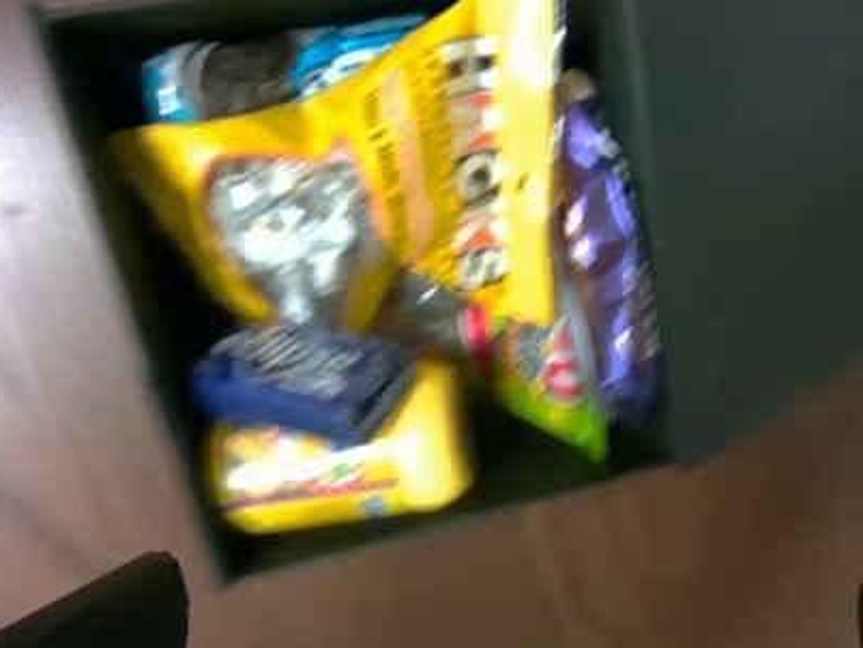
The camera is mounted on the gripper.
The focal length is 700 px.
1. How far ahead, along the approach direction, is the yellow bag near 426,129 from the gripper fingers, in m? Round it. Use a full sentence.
The approach-axis offset between the TCP and the yellow bag near 426,129 is 0.17 metres.
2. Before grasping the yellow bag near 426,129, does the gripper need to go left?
yes
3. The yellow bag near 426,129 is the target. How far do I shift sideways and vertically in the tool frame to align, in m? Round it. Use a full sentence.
In the end effector's frame, pointing the fingers straight at the yellow bag near 426,129 calls for a shift of 0.03 metres to the left and 0.04 metres up.
